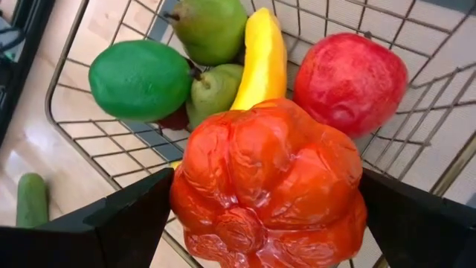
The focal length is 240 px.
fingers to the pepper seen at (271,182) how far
0.030 m.

